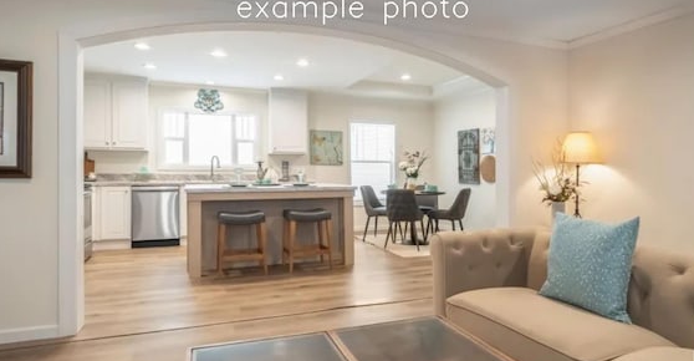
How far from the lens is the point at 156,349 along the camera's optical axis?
2.49 m

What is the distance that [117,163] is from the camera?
627 cm

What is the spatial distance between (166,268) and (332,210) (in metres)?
1.98

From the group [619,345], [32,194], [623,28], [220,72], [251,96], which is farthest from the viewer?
[251,96]

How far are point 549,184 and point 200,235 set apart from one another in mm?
3604

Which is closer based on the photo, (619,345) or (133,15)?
(619,345)

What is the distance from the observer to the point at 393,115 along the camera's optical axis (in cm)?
779

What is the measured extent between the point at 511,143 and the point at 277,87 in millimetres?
4082

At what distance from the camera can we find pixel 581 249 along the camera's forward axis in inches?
74.4

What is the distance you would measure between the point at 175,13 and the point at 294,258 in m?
2.67

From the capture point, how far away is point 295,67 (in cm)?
543

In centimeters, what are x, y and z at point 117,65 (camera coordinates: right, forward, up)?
(-301, 540, 151)

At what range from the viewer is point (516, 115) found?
4.00m

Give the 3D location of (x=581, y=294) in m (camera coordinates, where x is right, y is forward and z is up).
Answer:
(1.07, 1.84, -0.52)

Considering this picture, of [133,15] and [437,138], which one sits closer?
[133,15]

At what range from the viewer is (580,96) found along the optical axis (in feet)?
13.6

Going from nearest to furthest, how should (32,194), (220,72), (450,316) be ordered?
(450,316) → (32,194) → (220,72)

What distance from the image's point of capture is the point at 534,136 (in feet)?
13.4

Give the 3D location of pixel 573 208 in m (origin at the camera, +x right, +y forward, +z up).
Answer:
(2.35, 4.18, -0.29)

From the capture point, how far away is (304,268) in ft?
14.9

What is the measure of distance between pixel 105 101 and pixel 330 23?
13.7ft

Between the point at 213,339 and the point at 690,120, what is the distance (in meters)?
3.98
